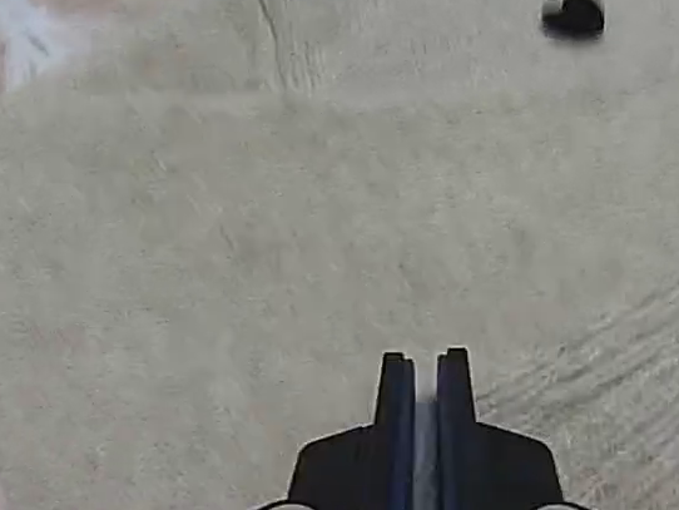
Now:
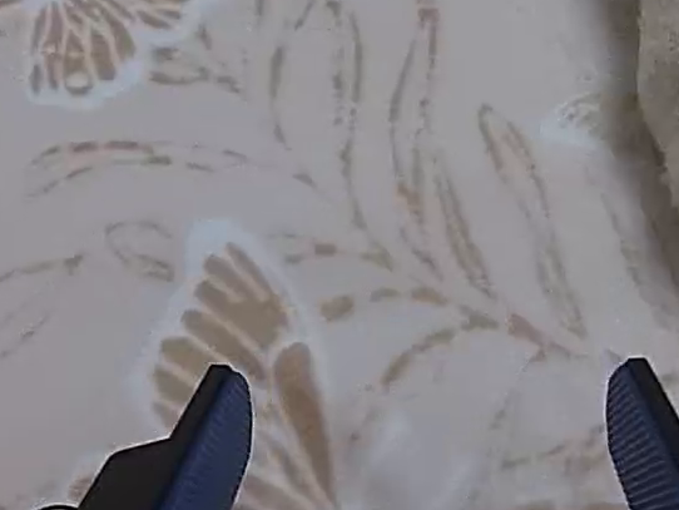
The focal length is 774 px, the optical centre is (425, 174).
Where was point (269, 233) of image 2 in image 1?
out of view
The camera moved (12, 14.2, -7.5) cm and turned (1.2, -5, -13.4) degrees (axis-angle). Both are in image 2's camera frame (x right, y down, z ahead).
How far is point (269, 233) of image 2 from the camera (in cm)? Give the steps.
In image 1: out of view, so can't triangulate
Depth by eye: about 19.8 cm
